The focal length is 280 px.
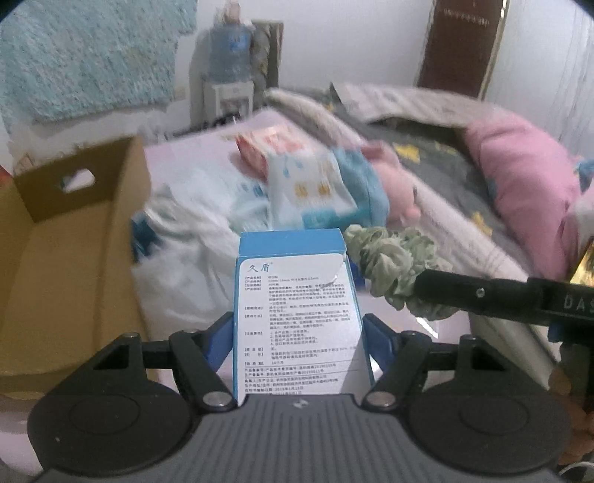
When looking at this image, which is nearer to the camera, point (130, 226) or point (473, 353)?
point (473, 353)

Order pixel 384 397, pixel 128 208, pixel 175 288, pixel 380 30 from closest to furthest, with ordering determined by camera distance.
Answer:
1. pixel 384 397
2. pixel 175 288
3. pixel 128 208
4. pixel 380 30

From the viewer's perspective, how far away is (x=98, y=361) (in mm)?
67

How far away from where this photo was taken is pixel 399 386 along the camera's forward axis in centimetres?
6.5

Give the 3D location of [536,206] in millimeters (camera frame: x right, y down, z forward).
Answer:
(431, -87, 362)

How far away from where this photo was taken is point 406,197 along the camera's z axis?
39.3cm

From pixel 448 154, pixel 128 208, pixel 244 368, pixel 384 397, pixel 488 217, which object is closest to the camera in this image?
pixel 384 397

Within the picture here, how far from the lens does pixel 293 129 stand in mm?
633

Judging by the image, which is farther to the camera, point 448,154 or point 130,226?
point 448,154

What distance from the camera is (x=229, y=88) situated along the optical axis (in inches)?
57.17

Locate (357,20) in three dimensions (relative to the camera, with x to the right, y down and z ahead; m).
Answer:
(0.485, -1.960, 1.676)

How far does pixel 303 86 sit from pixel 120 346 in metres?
2.288

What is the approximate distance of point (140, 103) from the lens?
1404 mm

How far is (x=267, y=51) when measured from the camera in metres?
1.480

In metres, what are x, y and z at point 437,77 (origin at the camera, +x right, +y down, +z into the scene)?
(1.404, -1.799, 2.142)

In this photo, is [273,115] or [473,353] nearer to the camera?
[473,353]

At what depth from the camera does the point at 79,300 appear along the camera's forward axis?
27.5 cm

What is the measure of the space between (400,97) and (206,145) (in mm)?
633

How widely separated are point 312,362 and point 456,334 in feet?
0.970

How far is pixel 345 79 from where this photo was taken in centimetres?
205.0

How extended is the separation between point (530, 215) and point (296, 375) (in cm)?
51.3

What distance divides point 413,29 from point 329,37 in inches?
42.98

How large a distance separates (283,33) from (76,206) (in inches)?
75.52
